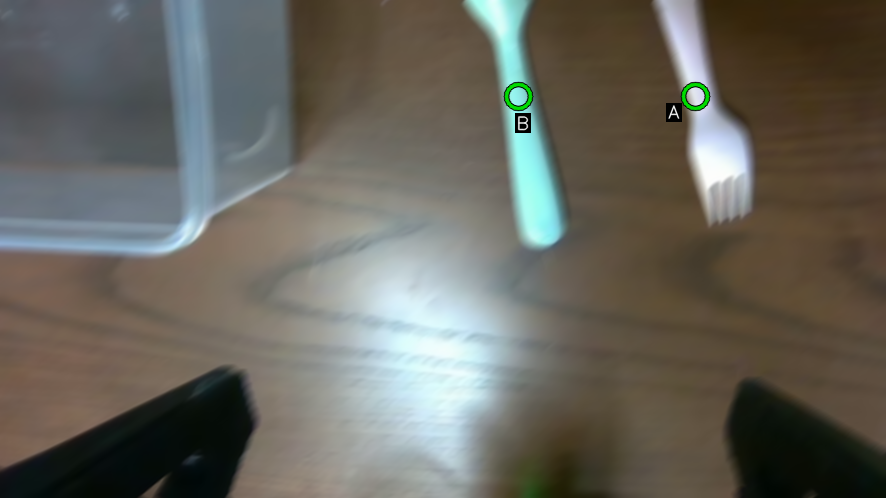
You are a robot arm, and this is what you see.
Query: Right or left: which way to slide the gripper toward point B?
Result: It's right for point B.
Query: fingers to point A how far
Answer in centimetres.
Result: That's about 19.5 centimetres.
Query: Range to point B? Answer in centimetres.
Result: 24.0 centimetres.
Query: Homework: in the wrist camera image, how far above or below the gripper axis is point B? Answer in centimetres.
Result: Roughly 3.1 centimetres up.
